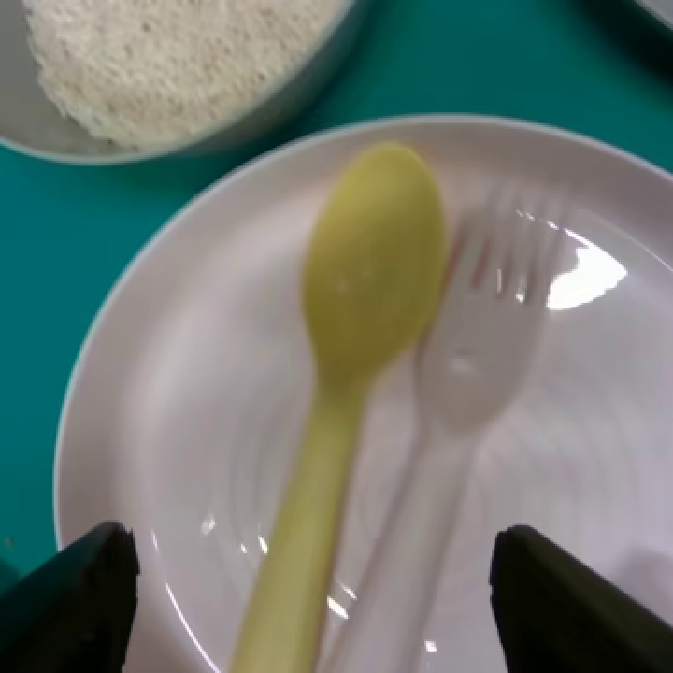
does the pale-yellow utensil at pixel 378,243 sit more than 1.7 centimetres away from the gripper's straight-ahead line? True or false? true
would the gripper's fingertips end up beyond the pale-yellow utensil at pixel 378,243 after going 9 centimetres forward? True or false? true
